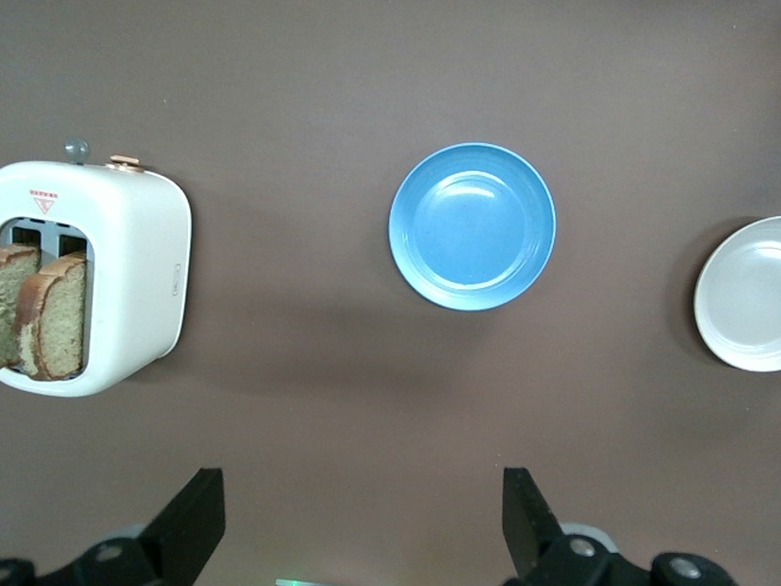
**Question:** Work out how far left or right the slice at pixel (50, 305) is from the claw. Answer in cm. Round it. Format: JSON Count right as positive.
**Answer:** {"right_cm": -28}

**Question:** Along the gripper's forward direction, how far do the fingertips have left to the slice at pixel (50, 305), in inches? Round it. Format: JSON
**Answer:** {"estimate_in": 9}

